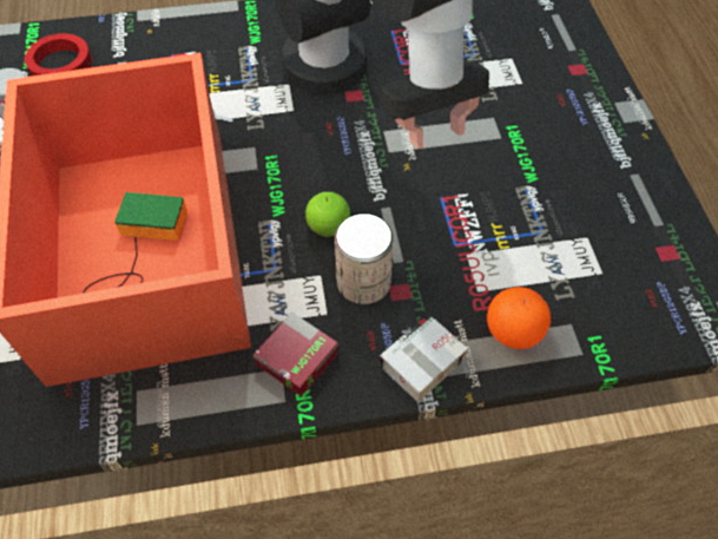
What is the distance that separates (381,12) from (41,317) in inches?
33.09

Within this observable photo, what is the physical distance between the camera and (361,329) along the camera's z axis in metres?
0.964

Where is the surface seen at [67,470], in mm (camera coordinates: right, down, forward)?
(-345, 237, 863)

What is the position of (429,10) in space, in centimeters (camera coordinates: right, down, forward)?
(7.9, -28.8, 80.5)

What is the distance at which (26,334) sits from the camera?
2.673ft

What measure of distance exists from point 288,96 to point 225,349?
1.566 feet

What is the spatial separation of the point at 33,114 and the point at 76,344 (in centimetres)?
37.1

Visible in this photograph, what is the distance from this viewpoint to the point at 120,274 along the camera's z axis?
39.61 inches

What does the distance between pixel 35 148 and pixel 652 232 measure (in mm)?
885

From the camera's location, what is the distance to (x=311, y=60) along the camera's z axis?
1.187 m

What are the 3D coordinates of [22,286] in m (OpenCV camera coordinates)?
(-0.398, 0.020, 0.864)

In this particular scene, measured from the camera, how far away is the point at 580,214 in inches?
42.10

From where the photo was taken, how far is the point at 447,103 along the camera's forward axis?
90.1 centimetres

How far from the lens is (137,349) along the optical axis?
35.15 inches

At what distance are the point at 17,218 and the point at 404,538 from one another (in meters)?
0.593

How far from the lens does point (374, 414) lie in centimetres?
89.8

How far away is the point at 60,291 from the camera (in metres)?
0.994

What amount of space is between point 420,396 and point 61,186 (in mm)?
627
